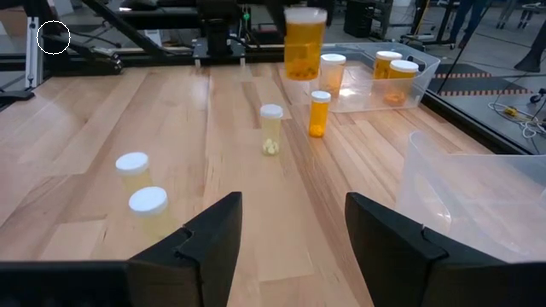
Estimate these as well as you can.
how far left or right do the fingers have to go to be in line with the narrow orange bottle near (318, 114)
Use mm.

right by 54

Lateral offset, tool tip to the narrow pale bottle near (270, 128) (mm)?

left by 12

